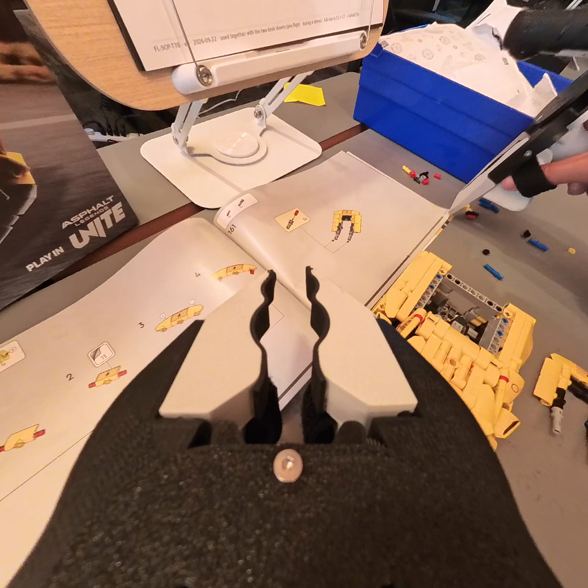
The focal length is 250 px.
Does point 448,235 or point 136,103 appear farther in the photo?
point 448,235

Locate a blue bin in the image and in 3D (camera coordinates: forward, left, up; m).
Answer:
[429,105], at (0.358, -0.197, 0.274)

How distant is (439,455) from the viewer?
55 mm

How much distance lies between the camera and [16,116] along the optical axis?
16.1 cm

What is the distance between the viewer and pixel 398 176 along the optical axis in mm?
378

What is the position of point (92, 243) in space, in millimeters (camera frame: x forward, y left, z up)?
(241, 197, 49)

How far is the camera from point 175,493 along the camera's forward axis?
0.046 m

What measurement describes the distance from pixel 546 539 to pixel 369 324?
0.783 feet

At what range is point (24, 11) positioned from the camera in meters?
1.643

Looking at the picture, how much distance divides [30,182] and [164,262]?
0.103m

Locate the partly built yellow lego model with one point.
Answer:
(445, 343)

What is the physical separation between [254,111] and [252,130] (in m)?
0.026

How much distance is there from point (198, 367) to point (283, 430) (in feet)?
0.466

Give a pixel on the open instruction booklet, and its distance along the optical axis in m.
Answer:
(334, 197), 0.333 m

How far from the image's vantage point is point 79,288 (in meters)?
0.229

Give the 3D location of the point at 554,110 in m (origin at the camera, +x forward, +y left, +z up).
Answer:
(0.224, -0.236, 0.166)

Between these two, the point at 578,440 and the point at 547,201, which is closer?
the point at 578,440

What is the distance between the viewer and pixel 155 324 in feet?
0.691

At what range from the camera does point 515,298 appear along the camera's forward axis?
0.285 m

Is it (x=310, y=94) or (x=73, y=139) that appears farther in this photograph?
(x=310, y=94)
